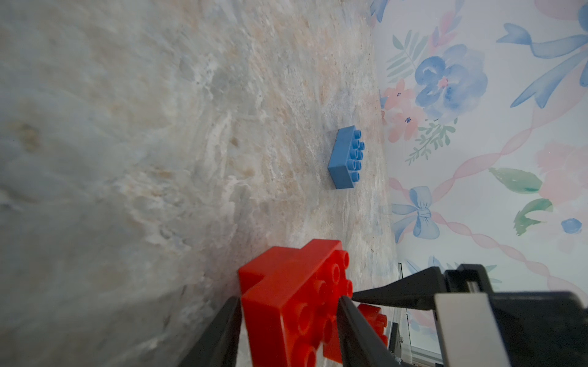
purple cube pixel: no purple cube in view
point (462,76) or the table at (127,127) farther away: point (462,76)
